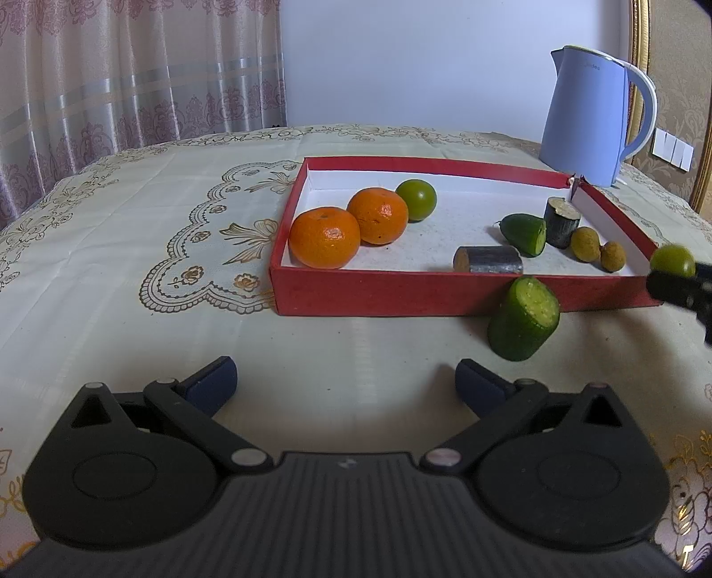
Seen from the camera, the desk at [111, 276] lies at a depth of 8.4 in.
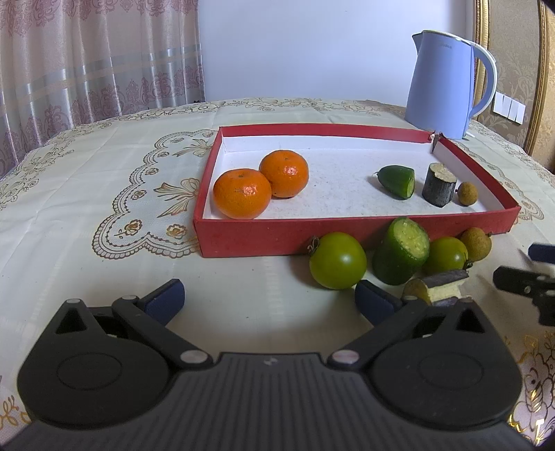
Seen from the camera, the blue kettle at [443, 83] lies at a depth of 15.0 in.
